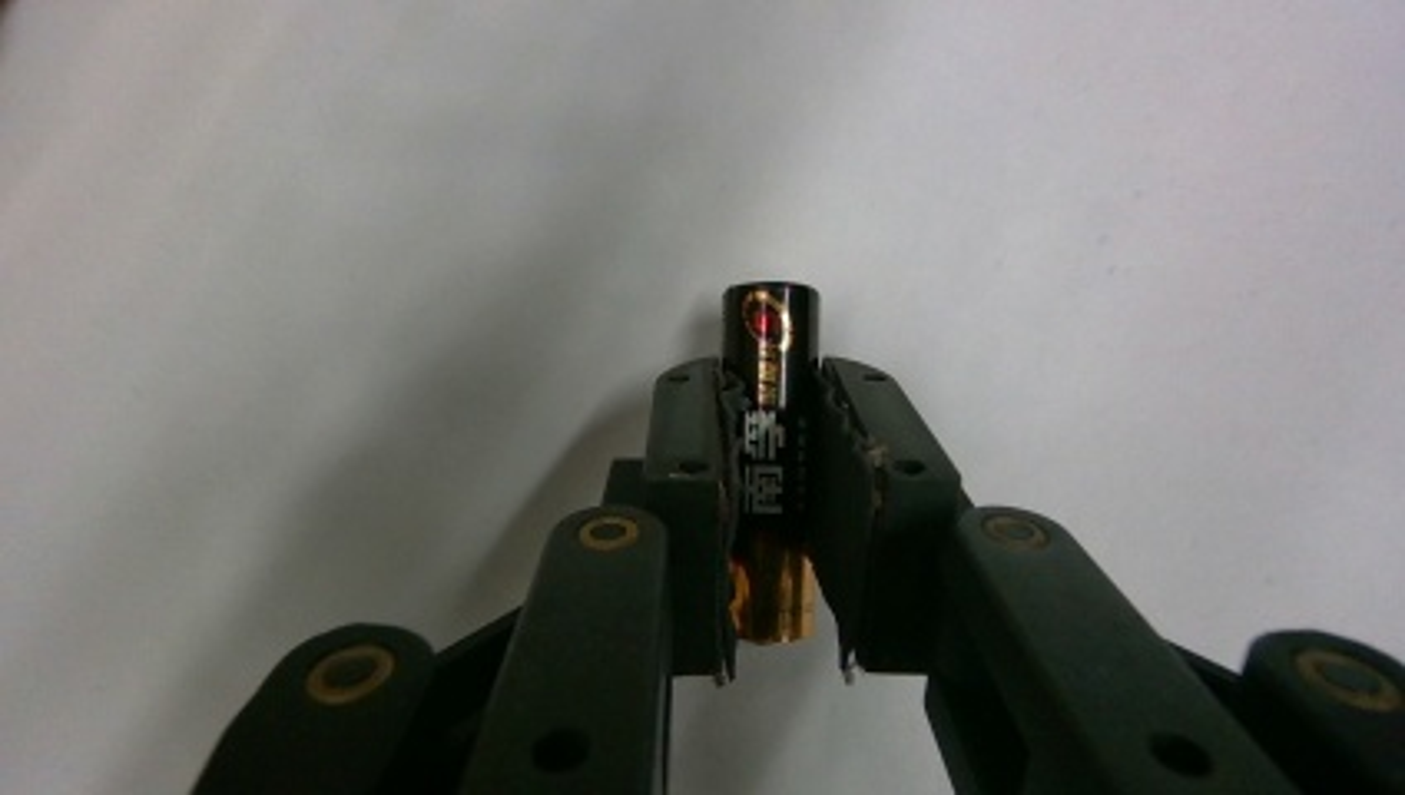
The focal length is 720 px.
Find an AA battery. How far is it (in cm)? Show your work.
Position in the image: (767, 306)
Endpoints: (770, 283), (770, 640)
Size in pixels = 640 - 283 = 357 px
True size ~ 4.5 cm
Depth = focal length * true size / size in pixels = 720 * 4.5 / 357 = 9.1 cm
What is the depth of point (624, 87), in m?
0.120
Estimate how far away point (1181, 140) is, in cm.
11.8
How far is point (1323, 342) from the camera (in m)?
0.115
